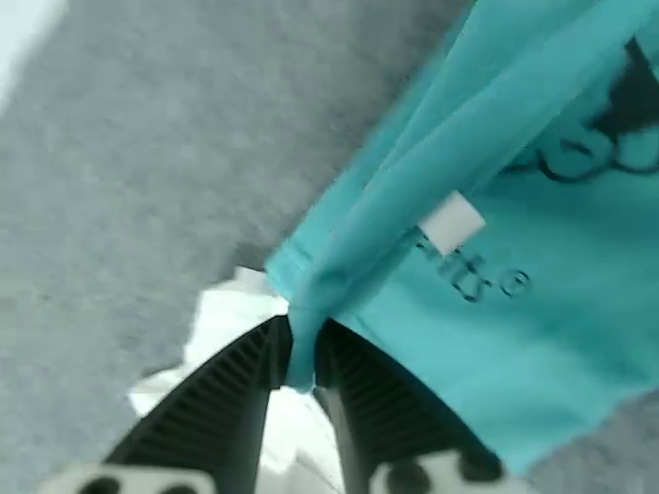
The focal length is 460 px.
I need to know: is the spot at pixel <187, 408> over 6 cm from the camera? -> Yes.
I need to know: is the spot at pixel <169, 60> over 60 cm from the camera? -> No.
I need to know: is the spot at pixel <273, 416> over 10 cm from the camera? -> Yes.
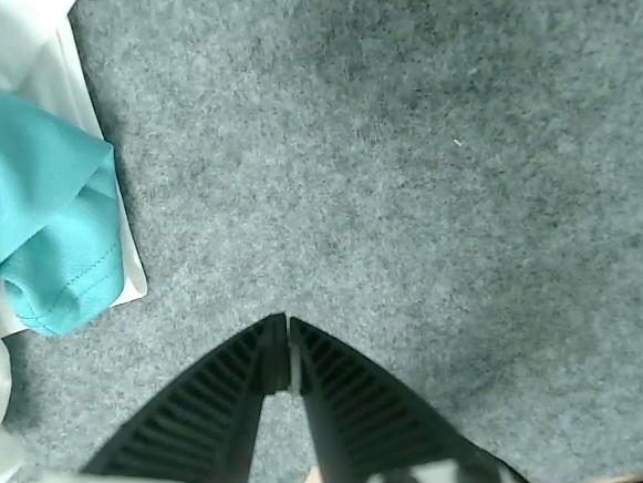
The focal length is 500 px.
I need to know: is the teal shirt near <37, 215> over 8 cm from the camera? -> Yes.
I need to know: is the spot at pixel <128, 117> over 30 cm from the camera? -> No.
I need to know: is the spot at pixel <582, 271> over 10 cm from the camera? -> Yes.
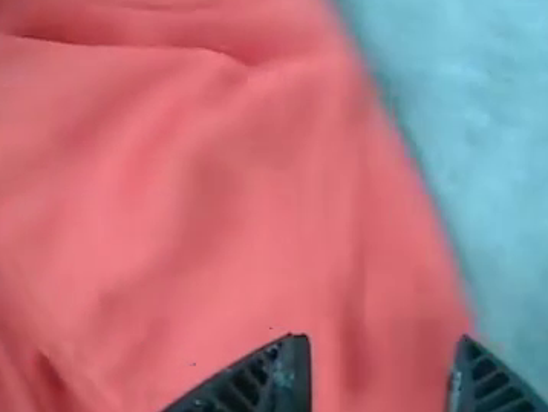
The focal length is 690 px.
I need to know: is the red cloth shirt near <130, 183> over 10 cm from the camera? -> Yes.
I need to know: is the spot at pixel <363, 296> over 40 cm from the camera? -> No.
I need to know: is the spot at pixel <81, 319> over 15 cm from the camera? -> Yes.
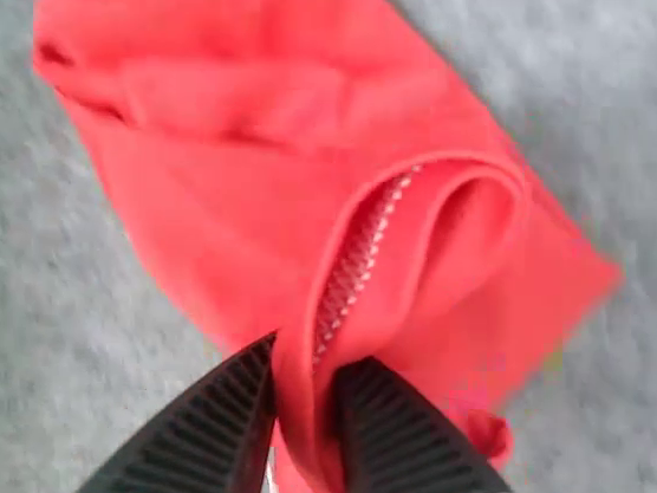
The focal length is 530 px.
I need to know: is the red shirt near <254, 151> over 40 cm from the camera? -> No.
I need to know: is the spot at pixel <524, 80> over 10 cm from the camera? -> Yes.
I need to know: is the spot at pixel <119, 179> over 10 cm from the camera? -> Yes.
